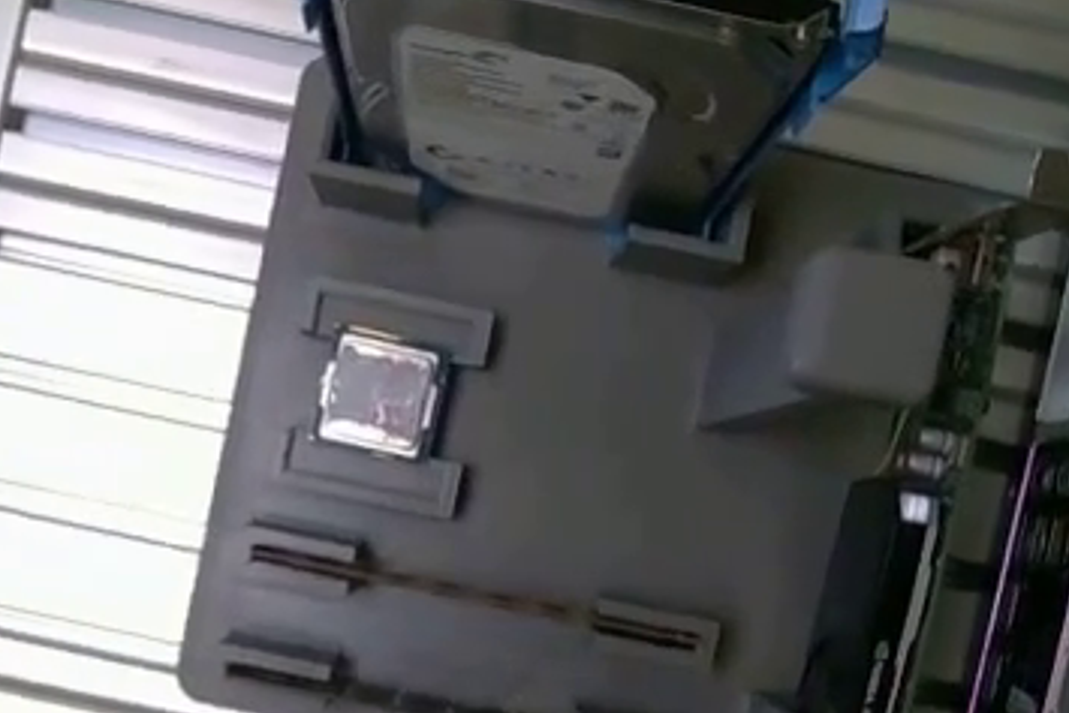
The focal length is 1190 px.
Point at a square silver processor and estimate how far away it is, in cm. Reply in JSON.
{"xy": [377, 383], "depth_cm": 36.0}
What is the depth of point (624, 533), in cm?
37.1
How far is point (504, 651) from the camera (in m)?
0.37
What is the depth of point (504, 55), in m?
0.26
